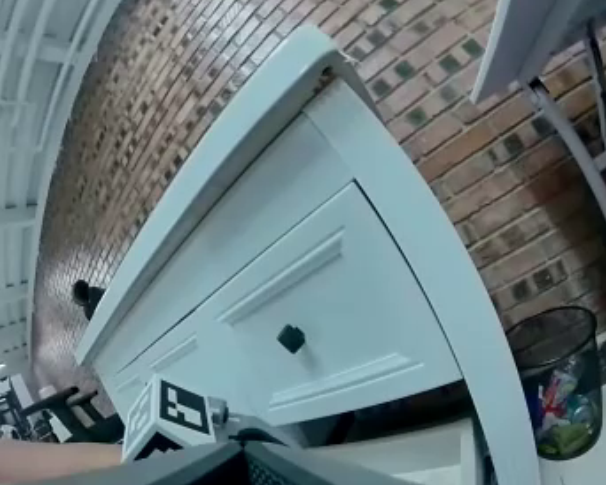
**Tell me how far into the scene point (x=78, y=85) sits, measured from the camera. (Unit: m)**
1.332 m

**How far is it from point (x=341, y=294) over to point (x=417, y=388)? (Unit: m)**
0.126 m

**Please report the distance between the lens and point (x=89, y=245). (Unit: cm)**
142.1 cm

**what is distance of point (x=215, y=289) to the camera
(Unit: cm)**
36.1 cm

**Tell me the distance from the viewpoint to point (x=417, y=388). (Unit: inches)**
9.7 in

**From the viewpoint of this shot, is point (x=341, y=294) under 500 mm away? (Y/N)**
Y

